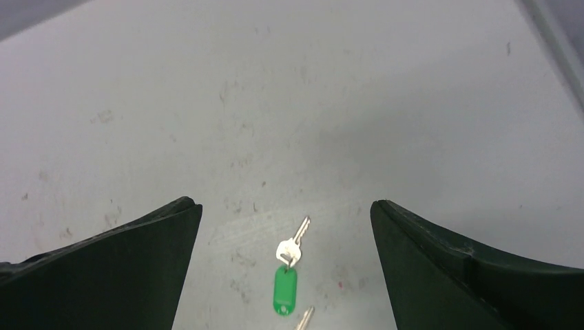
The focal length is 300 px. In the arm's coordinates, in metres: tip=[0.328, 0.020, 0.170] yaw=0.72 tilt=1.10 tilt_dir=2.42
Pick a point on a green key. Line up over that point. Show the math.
Green key: at (286, 276)
Spot straight below the gripper: (326, 215)
Error right in the image ≈ -0.041 m
Error up in the image ≈ -0.061 m
Image right, in the arm's axes = (cos(yaw), sin(yaw)) = (cos(0.72), sin(0.72)) = (0.752, 0.659)
Image up, in the arm's axes = (-sin(yaw), cos(yaw)) = (-0.659, 0.752)
Move = error right × image right + error up × image up = -0.041 × (0.752, 0.659) + (-0.061) × (-0.659, 0.752) = (0.009, -0.073) m
Target = tip + move = (0.328, 0.020) + (0.009, -0.073) = (0.337, -0.053) m
Distance to move = √(0.009² + (-0.073)²) = 0.074 m
Lined up before moving (within 0.02 m)? 0.074 ≥ 0.02, so no
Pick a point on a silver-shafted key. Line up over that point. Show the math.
Silver-shafted key: at (288, 254)
Spot straight below the gripper: (326, 215)
Error right in the image ≈ -0.039 m
Error up in the image ≈ -0.039 m
Image right, in the arm's axes = (cos(yaw), sin(yaw)) = (cos(0.72), sin(0.72)) = (0.752, 0.659)
Image up, in the arm's axes = (-sin(yaw), cos(yaw)) = (-0.659, 0.752)
Move = error right × image right + error up × image up = -0.039 × (0.752, 0.659) + (-0.039) × (-0.659, 0.752) = (-0.004, -0.055) m
Target = tip + move = (0.328, 0.020) + (-0.004, -0.055) = (0.324, -0.035) m
Distance to move = √((-0.004)² + (-0.055)²) = 0.055 m
Lined up before moving (within 0.02 m)? 0.055 ≥ 0.02, so no
